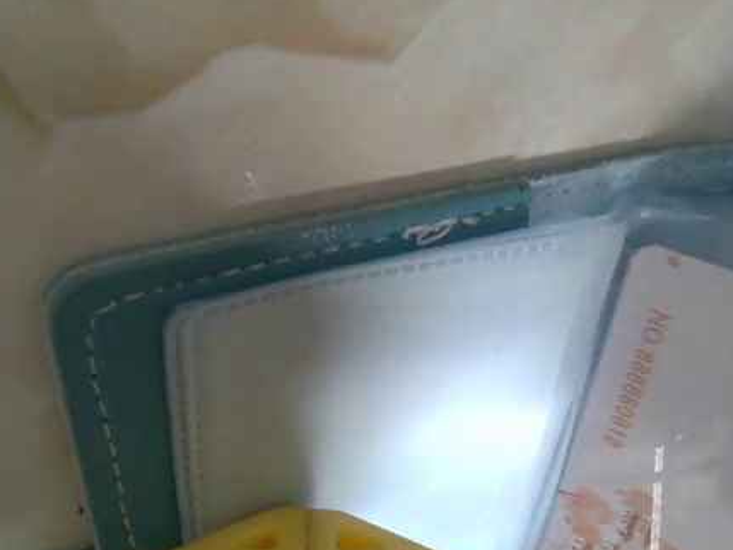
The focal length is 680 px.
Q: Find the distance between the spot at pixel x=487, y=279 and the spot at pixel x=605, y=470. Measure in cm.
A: 4.2 cm
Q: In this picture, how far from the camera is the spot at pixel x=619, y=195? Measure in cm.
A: 9.6 cm
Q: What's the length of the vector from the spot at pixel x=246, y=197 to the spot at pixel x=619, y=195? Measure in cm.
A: 5.4 cm
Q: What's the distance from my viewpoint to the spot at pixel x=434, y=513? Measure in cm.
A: 10.7 cm
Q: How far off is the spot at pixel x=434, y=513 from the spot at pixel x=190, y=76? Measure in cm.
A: 7.7 cm
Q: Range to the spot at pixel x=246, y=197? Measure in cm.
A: 6.9 cm
